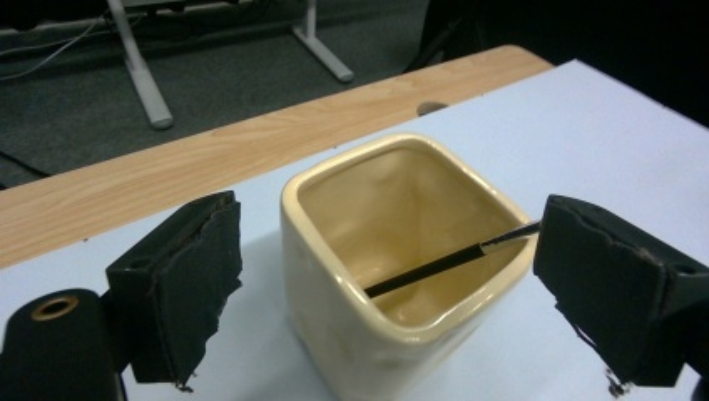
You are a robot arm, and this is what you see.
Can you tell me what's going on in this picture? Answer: A glossy cream-coloured square container sits on a white sheet covering part of a wooden table, with a thin dark stick-like object resting inside it. Two black gripper fingers with ragged edges reach in from the left and right, on either side of the container. Behind the table, pale metal legs and some cables are visible on a dark floor.
quick check: the wood-grain tabletop @ 168,176 or the cup @ 393,251 closer to cam? Answer: the cup
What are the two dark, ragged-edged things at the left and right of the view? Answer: They are the fingers of the gripper.
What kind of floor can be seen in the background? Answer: The floor looks like dark grey-green carpet.
